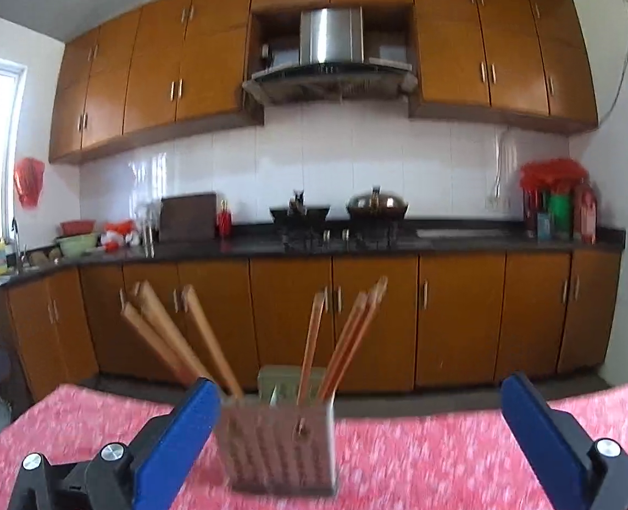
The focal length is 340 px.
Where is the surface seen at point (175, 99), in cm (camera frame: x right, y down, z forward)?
(-79.4, -86.9, 164.6)

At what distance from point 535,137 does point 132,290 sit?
254.1cm

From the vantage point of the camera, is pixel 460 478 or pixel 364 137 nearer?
pixel 460 478

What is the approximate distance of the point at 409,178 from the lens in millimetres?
1887

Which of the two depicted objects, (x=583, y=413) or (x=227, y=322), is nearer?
(x=583, y=413)

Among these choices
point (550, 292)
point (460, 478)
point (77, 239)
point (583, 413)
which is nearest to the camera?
point (460, 478)

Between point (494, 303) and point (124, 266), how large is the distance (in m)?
1.83

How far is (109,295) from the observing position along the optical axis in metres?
1.65

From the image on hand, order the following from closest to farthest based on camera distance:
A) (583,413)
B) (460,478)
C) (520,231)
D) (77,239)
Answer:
(460,478)
(583,413)
(520,231)
(77,239)

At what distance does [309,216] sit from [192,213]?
2.819 feet

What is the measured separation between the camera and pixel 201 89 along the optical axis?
1617 millimetres

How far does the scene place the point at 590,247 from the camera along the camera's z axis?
125.0cm

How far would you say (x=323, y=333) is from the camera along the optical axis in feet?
4.90

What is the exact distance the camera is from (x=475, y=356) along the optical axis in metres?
1.42

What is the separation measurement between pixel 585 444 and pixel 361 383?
5.149 ft

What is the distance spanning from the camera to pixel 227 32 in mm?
1555

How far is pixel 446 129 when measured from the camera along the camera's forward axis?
182.1 centimetres

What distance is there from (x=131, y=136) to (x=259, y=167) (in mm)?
856

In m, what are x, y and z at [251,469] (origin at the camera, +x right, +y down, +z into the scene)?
(-0.074, 0.226, 0.308)

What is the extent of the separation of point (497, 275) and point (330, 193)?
3.407ft

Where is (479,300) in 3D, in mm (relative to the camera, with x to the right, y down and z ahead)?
(735, 199, 1375)

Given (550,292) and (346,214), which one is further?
(346,214)

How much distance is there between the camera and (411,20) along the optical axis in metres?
1.48
